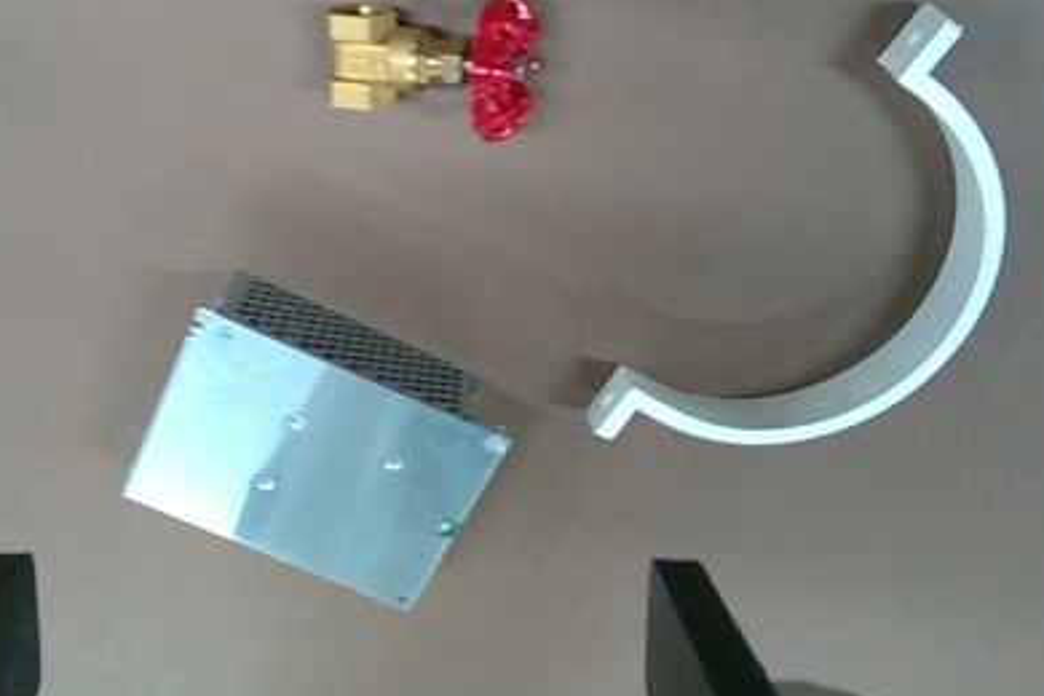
- With respect to the picture, does the red valve head down or up to reach the white curved clip?
= down
- Which horizontal direction does the red valve take toward the white curved clip in this image, right or left?
= right
- In the robot's view, is the grey metal box @ <311, 440> wider than 19 cm? True or false?
= false
- The grey metal box @ <311, 440> is fixed in place; which horizontal direction should the red valve be shifted to reach it?
= left
- Determine whether the grey metal box @ <311, 440> is down or up from the red valve in the image.
= down
